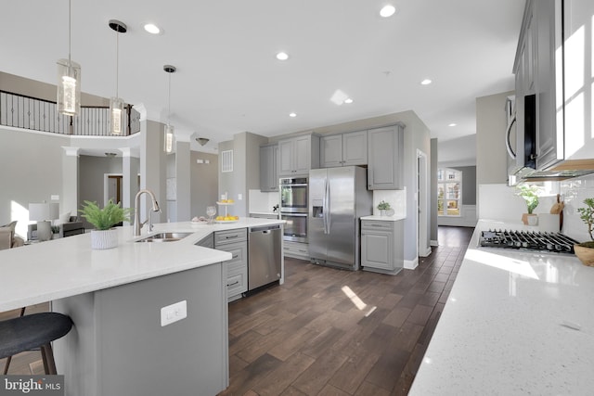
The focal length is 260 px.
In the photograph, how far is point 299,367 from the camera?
5.96 ft

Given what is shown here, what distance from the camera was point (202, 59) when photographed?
2.72m

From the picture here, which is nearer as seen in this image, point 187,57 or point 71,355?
point 71,355

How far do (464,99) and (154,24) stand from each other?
4.01 m

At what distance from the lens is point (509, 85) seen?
3.30m

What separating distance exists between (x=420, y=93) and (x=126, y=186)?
23.4 ft

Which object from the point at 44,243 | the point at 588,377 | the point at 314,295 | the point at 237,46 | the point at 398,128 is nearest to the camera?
the point at 588,377

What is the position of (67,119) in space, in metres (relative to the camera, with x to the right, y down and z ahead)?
(-6.79, -2.33, 7.59)

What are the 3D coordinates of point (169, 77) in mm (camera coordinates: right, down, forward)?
(-1544, -1460, 3107)

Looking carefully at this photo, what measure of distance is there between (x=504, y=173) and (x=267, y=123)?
393 cm

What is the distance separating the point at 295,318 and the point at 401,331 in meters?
0.98

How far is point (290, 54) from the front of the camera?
2623 mm

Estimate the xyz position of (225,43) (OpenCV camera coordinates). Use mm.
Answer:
(-669, -1461, 2422)

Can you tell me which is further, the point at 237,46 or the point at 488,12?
the point at 237,46

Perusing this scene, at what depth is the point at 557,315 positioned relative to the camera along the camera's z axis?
730 millimetres

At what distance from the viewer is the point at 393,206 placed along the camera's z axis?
4.41m

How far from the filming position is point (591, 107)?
2.64 ft

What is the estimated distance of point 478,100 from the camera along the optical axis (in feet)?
12.2

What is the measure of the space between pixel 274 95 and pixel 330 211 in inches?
79.0

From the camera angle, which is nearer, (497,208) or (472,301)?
(472,301)

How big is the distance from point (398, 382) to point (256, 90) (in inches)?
137

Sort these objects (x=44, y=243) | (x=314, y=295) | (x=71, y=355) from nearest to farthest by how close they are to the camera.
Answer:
(x=71, y=355) → (x=44, y=243) → (x=314, y=295)

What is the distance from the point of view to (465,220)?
10102mm
